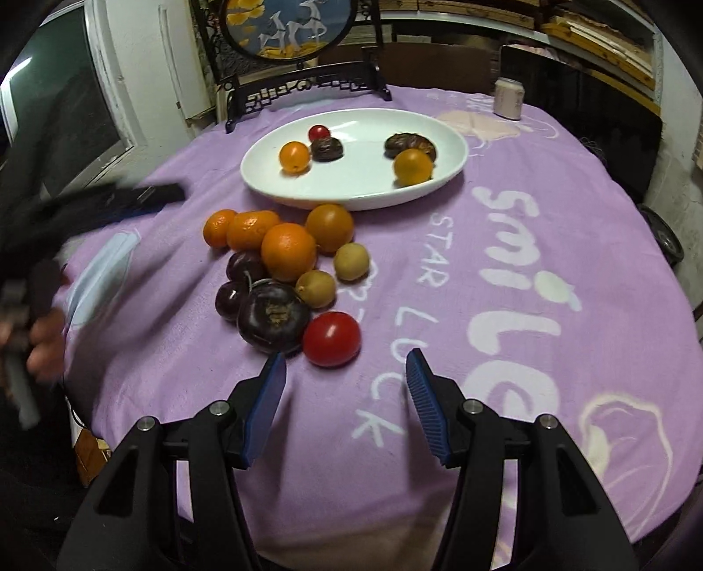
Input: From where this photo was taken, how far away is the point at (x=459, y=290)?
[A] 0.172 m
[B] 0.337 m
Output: A
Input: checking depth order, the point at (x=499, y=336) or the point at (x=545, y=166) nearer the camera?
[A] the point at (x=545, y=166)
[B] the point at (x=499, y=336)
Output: B
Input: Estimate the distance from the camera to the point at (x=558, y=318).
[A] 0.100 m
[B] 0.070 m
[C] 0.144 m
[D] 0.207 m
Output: C
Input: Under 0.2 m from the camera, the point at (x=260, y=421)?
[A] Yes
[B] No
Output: A
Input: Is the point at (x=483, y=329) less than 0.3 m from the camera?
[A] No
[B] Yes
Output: B
